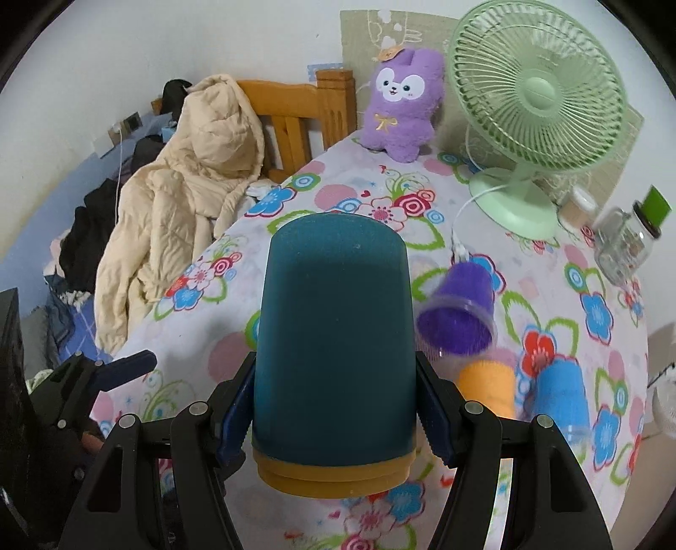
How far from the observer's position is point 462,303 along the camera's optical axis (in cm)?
18.1

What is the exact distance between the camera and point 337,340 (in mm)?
83

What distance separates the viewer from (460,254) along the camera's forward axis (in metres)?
0.27

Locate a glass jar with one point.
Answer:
(625, 241)

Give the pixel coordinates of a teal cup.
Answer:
(334, 339)

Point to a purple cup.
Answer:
(461, 309)

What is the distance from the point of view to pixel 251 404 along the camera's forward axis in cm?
9.1

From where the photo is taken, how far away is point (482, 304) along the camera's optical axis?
18.2 cm

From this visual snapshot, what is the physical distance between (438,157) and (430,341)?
37.8 cm

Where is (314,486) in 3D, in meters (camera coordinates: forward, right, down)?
(0.069, -0.007, 0.066)

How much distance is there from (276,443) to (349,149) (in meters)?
0.49

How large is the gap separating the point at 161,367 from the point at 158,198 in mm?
335

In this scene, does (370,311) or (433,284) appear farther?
(433,284)

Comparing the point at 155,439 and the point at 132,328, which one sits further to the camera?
the point at 132,328

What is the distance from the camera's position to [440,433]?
0.07m

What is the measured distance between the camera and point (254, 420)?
84mm

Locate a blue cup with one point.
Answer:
(562,400)

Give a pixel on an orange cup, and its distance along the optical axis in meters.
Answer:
(488, 387), 0.161 meters

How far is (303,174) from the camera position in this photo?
0.41 metres

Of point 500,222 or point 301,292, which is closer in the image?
point 301,292

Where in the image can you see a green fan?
[537, 106]

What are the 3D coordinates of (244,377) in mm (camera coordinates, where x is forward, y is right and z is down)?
(91, -35, 34)
